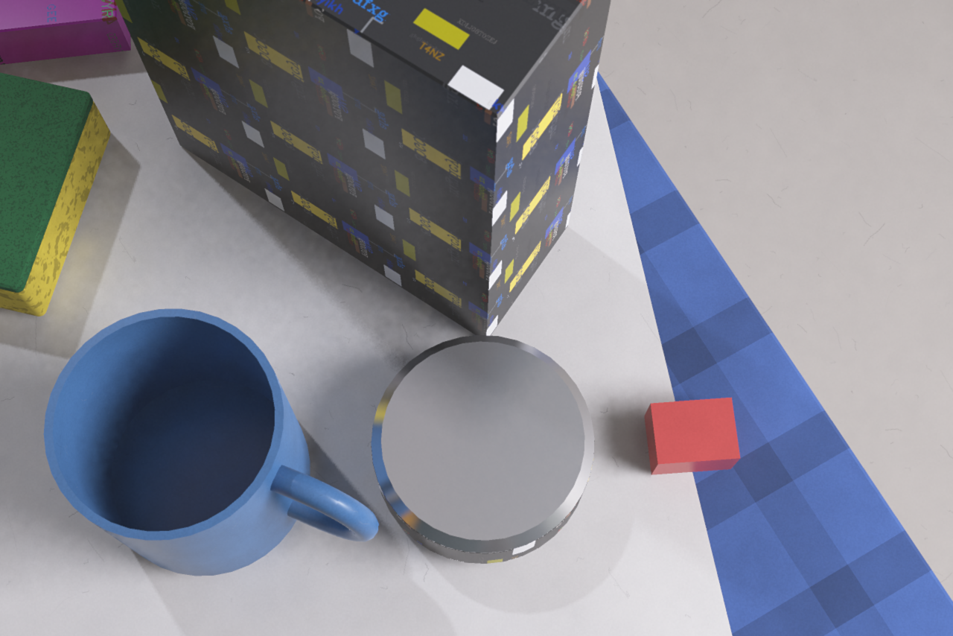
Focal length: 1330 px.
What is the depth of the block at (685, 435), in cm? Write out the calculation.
Real size ≈ 3.5 cm
Endpoints: (647, 439), (736, 432)
Apparent size = sqrt((736 - 647)^2 + (439 - 432)^2) = 89 px
Distance = focal length * real size / apparent size = 1330 * 3.5 / 89 = 52.3 cm
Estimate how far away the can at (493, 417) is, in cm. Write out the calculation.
Real size ≈ 8.7 cm
Endpoints: (437, 554), (524, 343)
Apparent size = sqrt((524 - 437)^2 + (554 - 343)^2) = 228 px
Distance = focal length * real size / apparent size = 1330 * 8.7 / 228 = 50.7 cm
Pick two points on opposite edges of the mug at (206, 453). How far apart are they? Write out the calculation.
Real size ≈ 7.4 cm
Endpoints: (100, 527), (286, 399)
Apparent size = sqrt((286 - 100)^2 + (527 - 399)^2) = 226 px
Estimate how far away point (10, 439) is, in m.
0.537
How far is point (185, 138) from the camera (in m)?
0.564
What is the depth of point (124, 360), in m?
0.490
